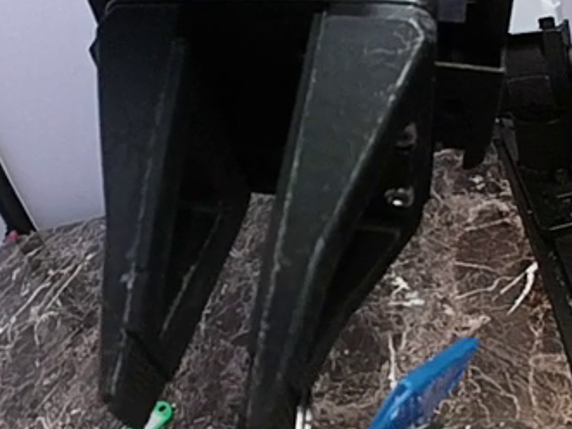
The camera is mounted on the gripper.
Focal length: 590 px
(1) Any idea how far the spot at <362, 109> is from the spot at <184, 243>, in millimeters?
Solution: 54
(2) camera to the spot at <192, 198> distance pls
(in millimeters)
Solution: 137
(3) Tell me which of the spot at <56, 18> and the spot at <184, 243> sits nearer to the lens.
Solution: spot at <184, 243>
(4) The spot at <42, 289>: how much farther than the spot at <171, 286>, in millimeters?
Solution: 547
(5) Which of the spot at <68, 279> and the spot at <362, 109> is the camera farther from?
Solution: spot at <68, 279>
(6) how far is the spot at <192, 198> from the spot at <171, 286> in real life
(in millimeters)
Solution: 25
